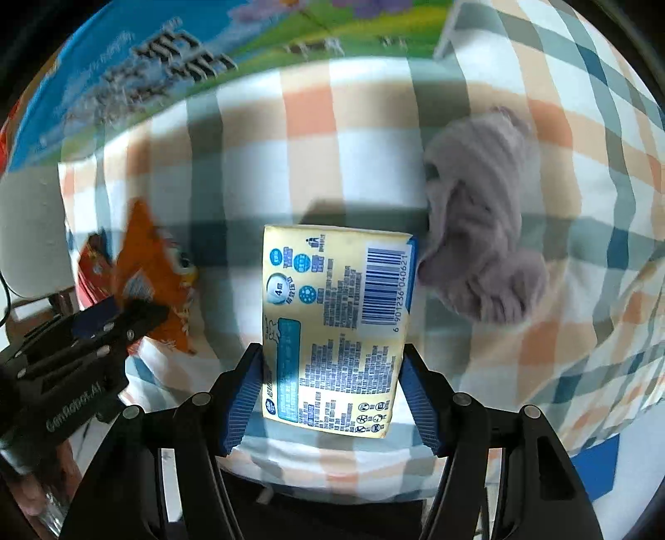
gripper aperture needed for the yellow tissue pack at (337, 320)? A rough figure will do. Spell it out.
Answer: Two inches
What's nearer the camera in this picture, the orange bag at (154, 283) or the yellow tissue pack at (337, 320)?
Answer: The yellow tissue pack
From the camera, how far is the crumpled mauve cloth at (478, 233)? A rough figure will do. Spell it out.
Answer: Four inches
